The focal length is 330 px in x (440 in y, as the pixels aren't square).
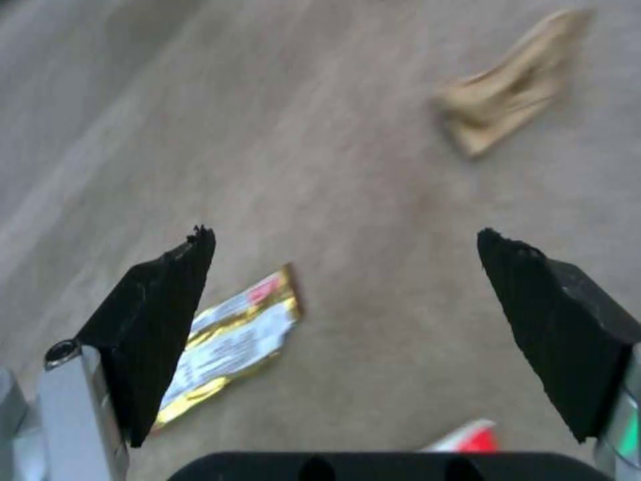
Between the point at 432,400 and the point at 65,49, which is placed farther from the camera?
the point at 65,49

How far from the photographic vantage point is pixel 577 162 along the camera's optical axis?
349 millimetres

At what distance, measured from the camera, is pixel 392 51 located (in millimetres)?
437

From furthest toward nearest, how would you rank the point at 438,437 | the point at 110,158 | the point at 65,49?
the point at 65,49 → the point at 110,158 → the point at 438,437

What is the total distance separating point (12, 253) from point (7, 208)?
0.194ft

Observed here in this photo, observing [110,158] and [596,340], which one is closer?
[596,340]

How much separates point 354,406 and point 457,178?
215 mm

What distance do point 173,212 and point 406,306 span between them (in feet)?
0.910

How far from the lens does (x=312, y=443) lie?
28.3cm

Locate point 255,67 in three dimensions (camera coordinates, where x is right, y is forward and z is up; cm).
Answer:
(-9.3, 45.6, 18.5)

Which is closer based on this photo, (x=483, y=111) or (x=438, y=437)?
(x=438, y=437)

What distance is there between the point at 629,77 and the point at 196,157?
525 millimetres

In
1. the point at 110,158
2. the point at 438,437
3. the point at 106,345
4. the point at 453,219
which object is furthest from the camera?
the point at 110,158

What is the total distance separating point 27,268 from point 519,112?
1.915ft

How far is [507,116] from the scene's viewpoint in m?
0.352

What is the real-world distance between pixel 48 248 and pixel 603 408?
0.503 meters

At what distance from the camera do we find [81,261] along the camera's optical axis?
1.230 feet

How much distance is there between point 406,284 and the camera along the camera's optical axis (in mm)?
323

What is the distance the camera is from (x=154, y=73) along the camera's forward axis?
47.5cm

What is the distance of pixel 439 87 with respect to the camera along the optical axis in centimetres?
40.7

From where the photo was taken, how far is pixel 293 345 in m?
0.315

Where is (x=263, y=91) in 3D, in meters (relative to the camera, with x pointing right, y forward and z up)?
(-0.078, 0.437, 0.152)

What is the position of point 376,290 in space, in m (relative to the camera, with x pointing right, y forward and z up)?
(0.055, 0.325, -0.036)
